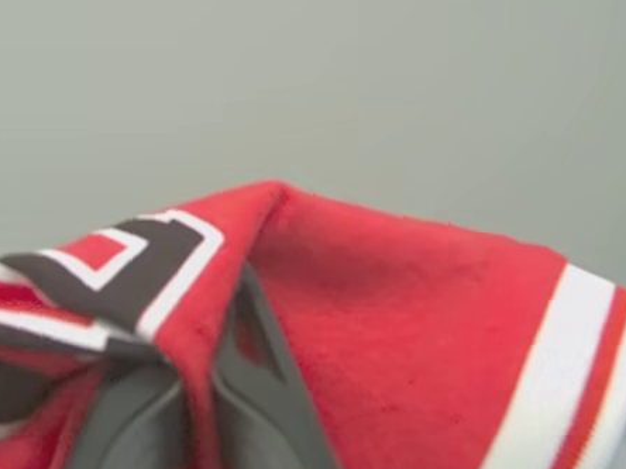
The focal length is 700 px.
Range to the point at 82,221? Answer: ~692 millimetres
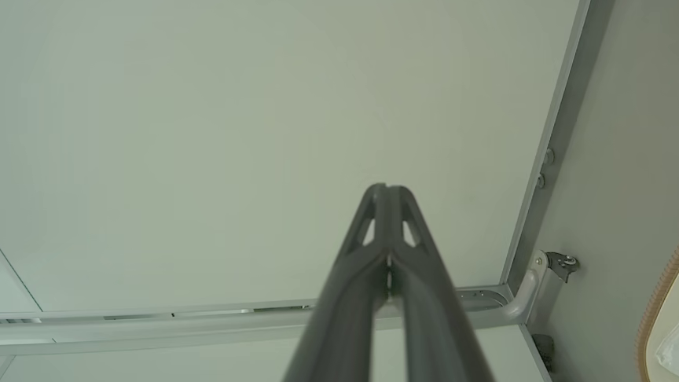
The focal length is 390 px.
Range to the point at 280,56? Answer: ~656 millimetres
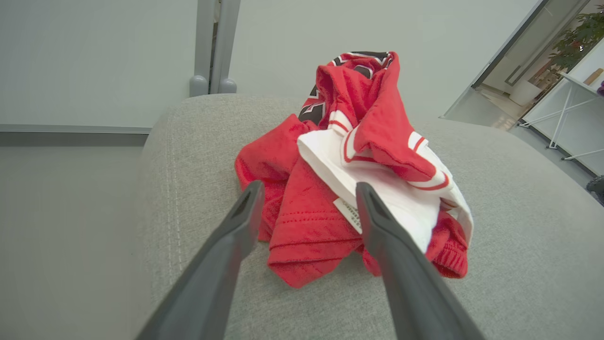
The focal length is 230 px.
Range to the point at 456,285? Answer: ~205 millimetres
